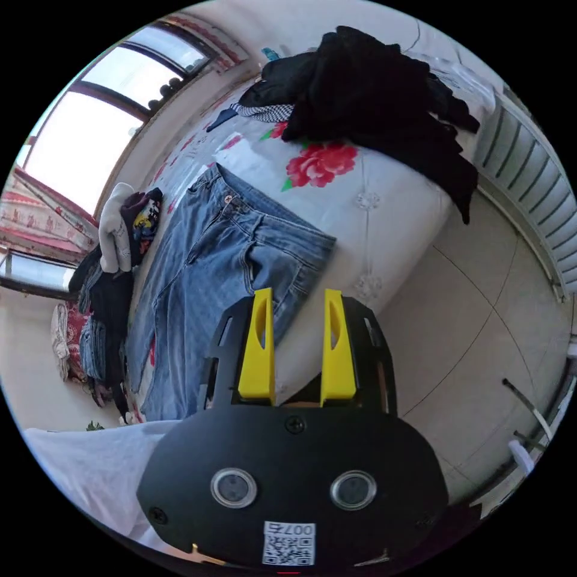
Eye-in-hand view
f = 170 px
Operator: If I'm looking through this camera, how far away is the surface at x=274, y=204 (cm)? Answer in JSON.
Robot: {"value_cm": 26.5}
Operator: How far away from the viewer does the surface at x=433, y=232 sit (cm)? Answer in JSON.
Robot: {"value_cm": 16.6}
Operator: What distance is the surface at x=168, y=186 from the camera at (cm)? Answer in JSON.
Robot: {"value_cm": 62.5}
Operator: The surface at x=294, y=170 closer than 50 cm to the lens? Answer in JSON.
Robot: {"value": true}
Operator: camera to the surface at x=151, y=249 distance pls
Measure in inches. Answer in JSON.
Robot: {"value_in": 21.5}
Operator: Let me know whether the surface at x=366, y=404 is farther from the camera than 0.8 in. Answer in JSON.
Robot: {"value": true}
